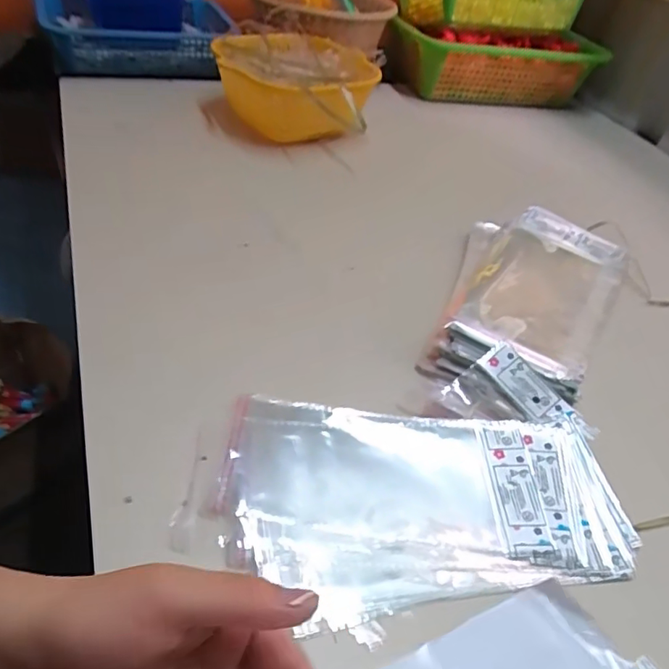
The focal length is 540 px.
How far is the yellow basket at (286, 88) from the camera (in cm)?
76.0
